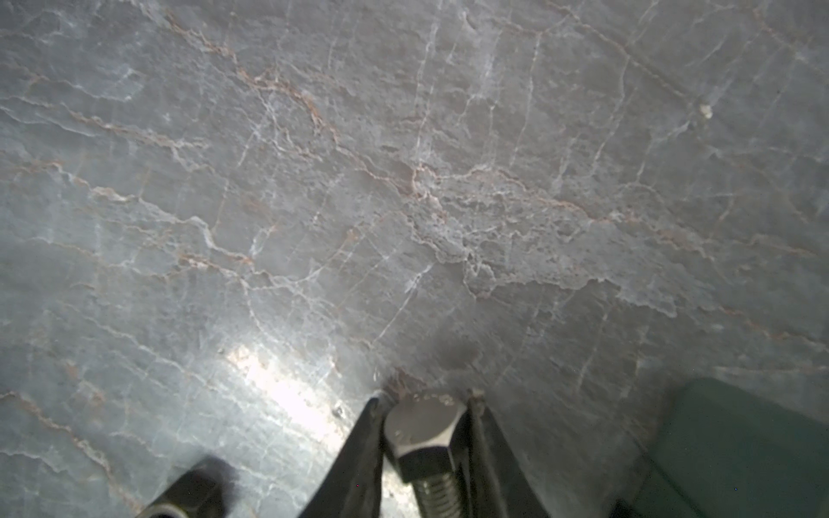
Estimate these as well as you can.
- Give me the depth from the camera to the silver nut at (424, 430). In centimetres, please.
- around 8.3 cm
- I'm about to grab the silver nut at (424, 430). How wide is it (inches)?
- around 0.9 in
